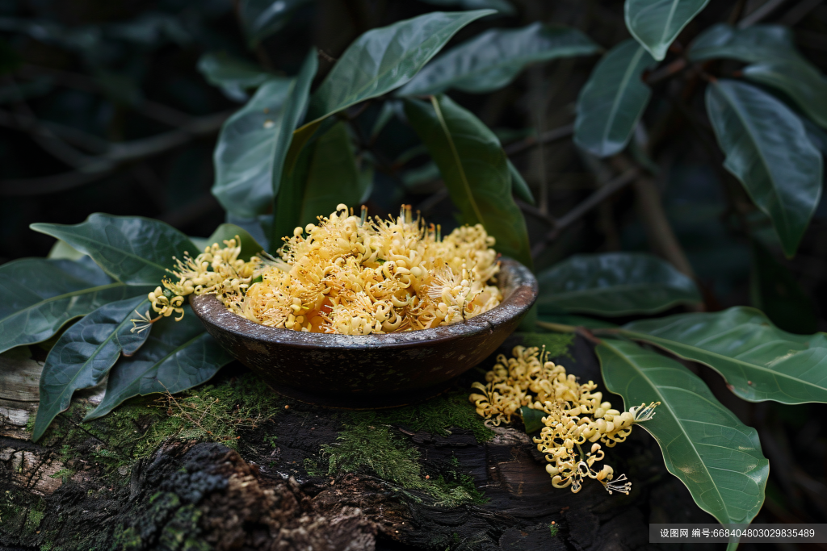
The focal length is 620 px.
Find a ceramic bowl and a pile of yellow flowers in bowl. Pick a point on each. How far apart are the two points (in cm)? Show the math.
Ceramic bowl: pixel (369, 352), depth ~ 24.4 cm
Pile of yellow flowers in bowl: pixel (356, 307), depth ~ 26.8 cm
Offset in the image plane ~ 1.8 cm
Depth offset = 26.8 - 24.4 = 2.4 cm
Total distance = sqrt(offset in the image plane**2 + depth offset**2) = sqrt(1.8**2 + 2.4**2) = 3.0 cm
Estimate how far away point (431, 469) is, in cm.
27.7
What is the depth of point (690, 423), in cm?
28.5
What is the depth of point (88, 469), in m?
0.28
